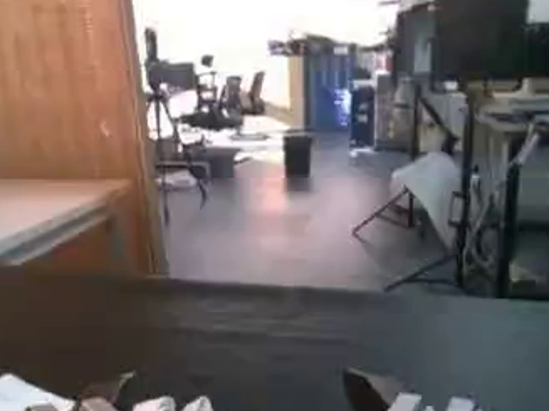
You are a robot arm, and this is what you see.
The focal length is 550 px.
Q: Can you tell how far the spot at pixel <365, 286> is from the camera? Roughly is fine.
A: approximately 2.73 metres
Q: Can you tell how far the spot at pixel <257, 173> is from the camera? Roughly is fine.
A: approximately 5.64 metres
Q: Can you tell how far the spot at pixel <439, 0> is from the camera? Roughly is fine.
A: approximately 2.20 metres
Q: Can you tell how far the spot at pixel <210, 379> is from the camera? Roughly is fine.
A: approximately 0.44 metres
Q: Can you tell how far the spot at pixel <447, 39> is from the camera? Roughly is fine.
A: approximately 2.21 metres
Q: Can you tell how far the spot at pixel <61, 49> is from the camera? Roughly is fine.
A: approximately 1.43 metres
